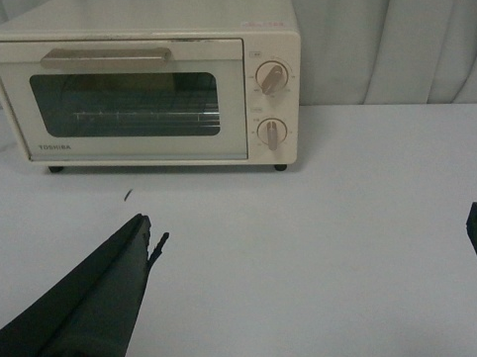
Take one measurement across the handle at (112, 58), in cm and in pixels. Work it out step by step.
Actual size ≈ 13.1 cm
Opposite edges: (42, 59), (168, 58)
Size in the image = √((168 − 42)² + (59 − 58)²) = 126 px
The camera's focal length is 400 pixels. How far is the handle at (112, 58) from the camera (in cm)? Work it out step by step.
Depth = focal length × actual size / size in the image = 400 × 13.1 / 126 = 41.6 cm
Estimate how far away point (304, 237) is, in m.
0.44
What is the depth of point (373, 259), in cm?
41.1
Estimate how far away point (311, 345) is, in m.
0.33
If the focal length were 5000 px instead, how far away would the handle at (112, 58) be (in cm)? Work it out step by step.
Depth = focal length × actual size / size in the image = 5000 × 13.1 / 126 = 519.8 cm
